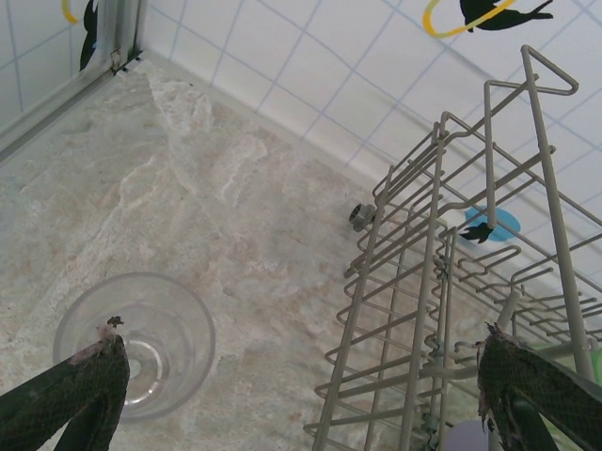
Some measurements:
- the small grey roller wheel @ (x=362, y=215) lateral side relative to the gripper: right
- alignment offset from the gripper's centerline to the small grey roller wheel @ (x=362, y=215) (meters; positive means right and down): (0.069, 0.110)
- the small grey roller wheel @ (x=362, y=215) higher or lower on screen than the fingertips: higher
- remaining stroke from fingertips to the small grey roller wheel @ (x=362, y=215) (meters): 0.312
